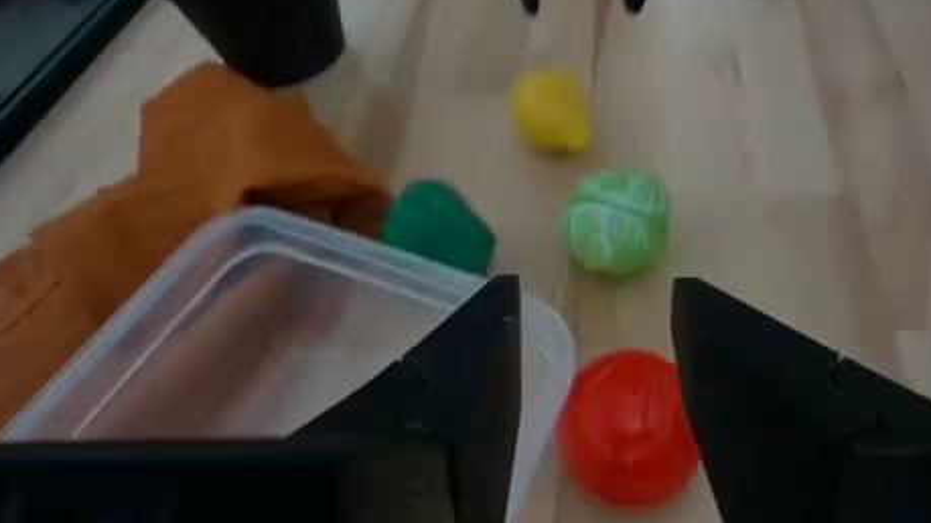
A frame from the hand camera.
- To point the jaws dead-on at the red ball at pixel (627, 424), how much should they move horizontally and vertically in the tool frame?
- Right: 2.0cm; down: 9.5cm.
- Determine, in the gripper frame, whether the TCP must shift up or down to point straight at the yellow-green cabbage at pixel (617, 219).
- Down.
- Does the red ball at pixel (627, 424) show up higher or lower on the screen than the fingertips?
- Lower.
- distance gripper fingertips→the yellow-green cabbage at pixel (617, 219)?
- About 18.3cm.
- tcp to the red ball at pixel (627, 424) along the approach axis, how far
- About 9.0cm.
